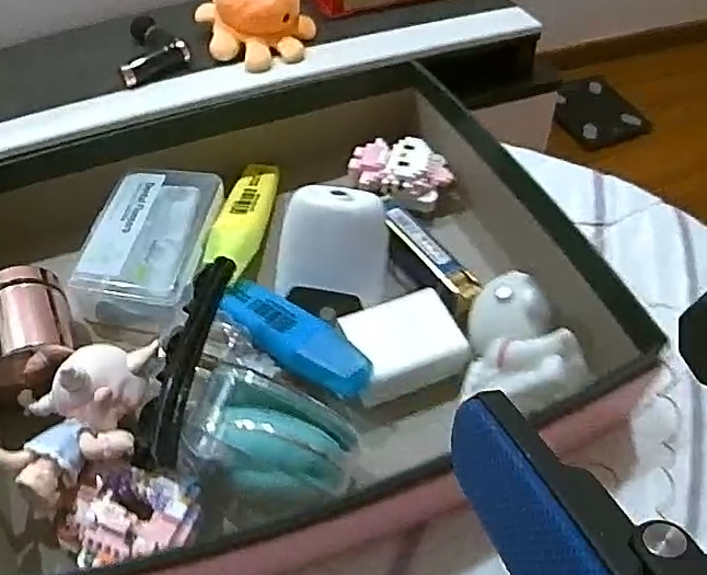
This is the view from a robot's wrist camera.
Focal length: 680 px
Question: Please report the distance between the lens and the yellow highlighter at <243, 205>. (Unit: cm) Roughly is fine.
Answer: Maybe 35 cm.

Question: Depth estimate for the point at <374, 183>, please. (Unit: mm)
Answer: About 371 mm from the camera.

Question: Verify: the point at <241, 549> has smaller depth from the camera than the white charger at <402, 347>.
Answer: yes

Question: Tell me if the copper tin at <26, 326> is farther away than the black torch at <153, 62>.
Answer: no

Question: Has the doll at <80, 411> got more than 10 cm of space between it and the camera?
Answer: yes

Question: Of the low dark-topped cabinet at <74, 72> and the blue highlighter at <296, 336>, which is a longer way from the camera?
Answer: Probably the low dark-topped cabinet.

